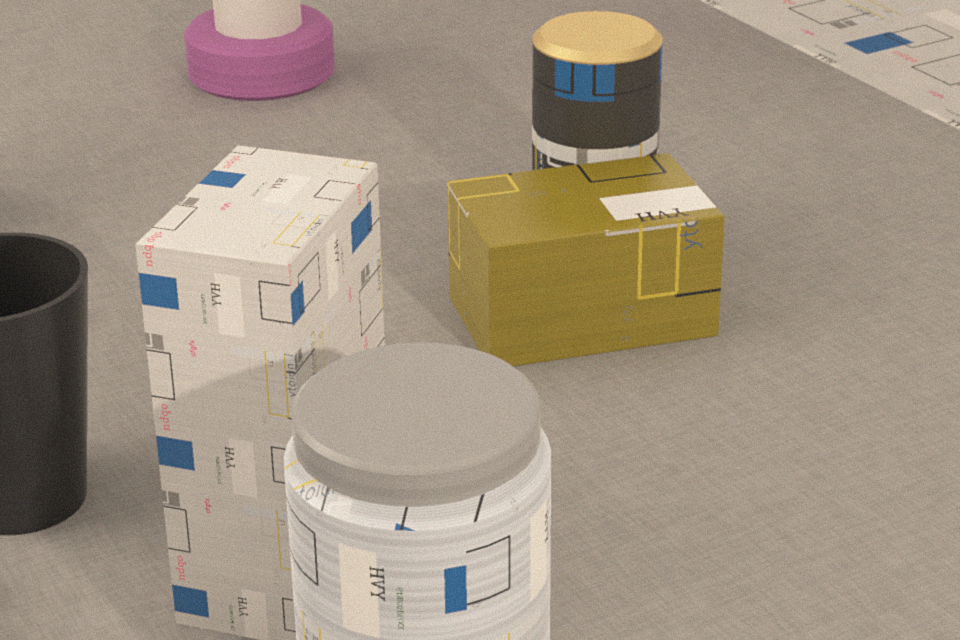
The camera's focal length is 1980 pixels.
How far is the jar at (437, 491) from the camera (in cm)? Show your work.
True span ~ 8.4 cm
Endpoints: (286, 491), (550, 491)
Span in pixels = 550 - 286 = 264 px
Depth = focal length * true span / span in pixels = 1980 * 8.4 / 264 = 63.0 cm
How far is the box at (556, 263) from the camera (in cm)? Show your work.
True span ~ 13.9 cm
Endpoints: (449, 277), (722, 243)
Span in pixels = sqrt((722 - 449)**2 + (277 - 243)**2) = 275 px
Depth = focal length * true span / span in pixels = 1980 * 13.9 / 275 = 100.1 cm
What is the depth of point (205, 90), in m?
1.251
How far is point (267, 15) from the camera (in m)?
1.237
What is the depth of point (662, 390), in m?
0.932
